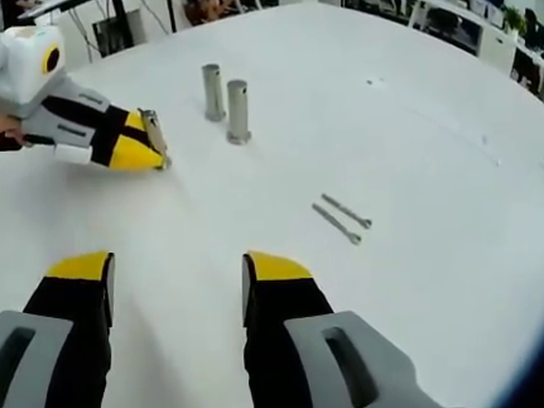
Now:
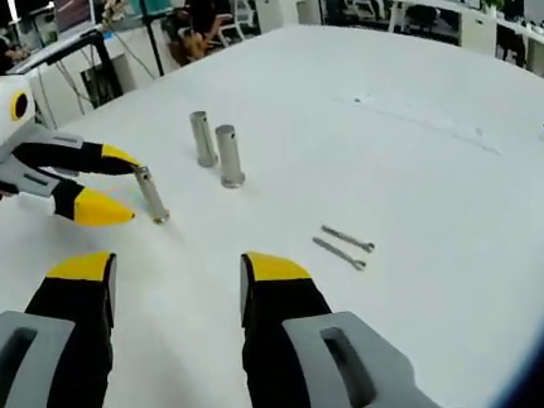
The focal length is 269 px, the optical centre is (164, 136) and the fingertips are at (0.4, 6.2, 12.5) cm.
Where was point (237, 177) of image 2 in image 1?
[243, 134]
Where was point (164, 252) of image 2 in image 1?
[164, 201]
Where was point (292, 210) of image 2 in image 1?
[294, 174]
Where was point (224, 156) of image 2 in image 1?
[233, 111]
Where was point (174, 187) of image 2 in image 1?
[180, 135]
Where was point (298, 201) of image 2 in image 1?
[301, 167]
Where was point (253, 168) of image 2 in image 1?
[258, 128]
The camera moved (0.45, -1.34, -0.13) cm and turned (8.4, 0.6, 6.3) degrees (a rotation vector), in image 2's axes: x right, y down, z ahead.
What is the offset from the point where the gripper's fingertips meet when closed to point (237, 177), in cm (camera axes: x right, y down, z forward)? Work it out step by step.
In image 1: (243, 134)
Lens distortion: too large to triangulate
Estimated depth ≈ 26.5 cm
Right of the camera ≈ 7.5 cm
Down from the camera ≈ 4.2 cm
Offset = (right, down, depth) − fingertips = (7.5, 4.2, 26.5) − (0.4, 6.2, 12.5) = (7.1, -2.0, 14.0) cm
Is that point where the fingertips would close? no
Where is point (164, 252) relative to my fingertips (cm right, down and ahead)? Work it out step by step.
In image 1: (164, 201)
Lens distortion: too large to triangulate
Estimated depth ≈ 22.1 cm
Right of the camera ≈ 0.0 cm
Down from the camera ≈ 10.1 cm
Offset = (right, down, depth) − fingertips = (0.0, 10.1, 22.1) − (0.4, 6.2, 12.5) = (-0.4, 3.9, 9.6) cm
Is that point where the fingertips would close? no
